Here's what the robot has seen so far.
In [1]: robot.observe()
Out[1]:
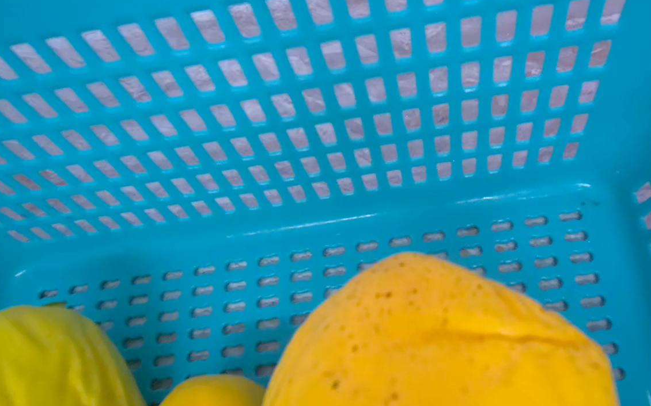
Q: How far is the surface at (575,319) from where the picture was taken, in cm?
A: 13.4
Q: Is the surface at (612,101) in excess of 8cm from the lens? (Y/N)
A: Y.
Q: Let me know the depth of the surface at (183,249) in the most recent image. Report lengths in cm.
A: 20.0
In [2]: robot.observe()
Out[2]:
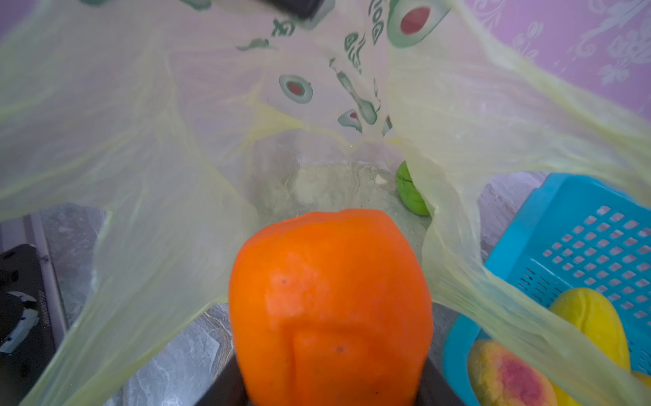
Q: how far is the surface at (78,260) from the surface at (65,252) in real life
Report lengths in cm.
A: 2.5
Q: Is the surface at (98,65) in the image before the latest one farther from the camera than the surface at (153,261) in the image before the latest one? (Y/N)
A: N.
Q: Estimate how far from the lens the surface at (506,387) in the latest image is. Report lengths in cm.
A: 16.5
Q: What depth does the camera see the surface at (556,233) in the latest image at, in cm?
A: 25.7
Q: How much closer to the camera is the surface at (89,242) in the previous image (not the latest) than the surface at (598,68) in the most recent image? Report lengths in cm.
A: 16.7
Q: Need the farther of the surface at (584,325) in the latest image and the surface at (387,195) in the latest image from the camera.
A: surface at (387,195) in the latest image
